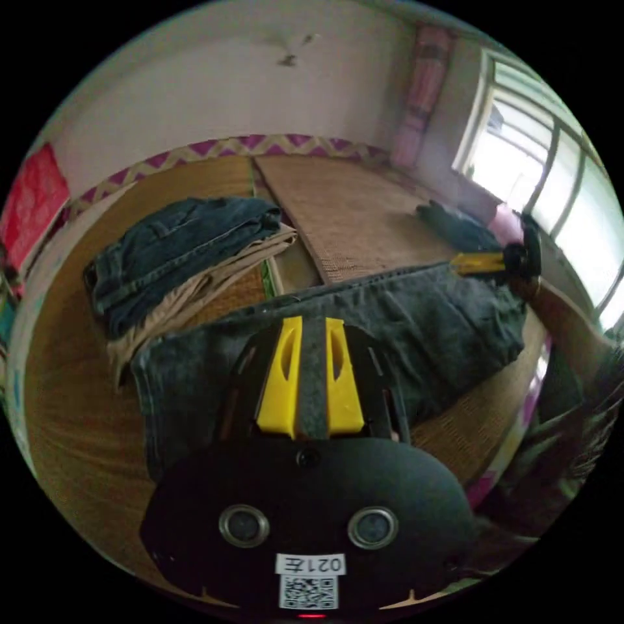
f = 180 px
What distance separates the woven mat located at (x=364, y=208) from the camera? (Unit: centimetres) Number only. 61.2
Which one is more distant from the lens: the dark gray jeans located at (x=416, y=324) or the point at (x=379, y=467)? dark gray jeans located at (x=416, y=324)
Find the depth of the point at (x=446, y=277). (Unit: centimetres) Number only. 42.1
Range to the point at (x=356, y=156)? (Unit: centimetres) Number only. 137.1
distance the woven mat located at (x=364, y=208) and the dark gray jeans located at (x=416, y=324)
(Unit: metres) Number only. 0.518
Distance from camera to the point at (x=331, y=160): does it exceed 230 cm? No
